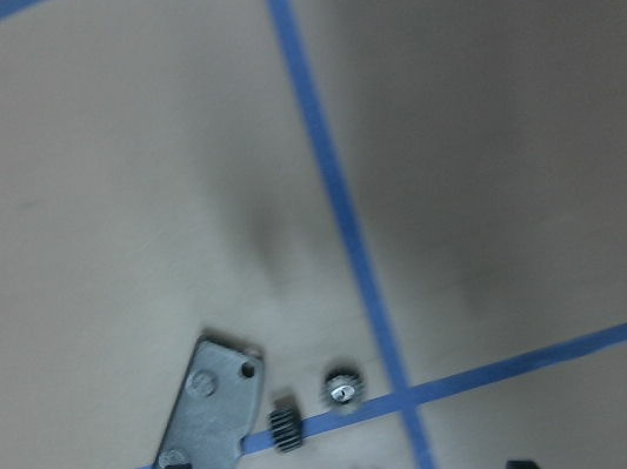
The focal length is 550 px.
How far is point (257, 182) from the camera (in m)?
0.260
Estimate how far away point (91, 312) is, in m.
0.280
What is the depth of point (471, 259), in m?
0.262
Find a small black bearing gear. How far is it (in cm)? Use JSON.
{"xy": [284, 420], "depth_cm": 27.7}
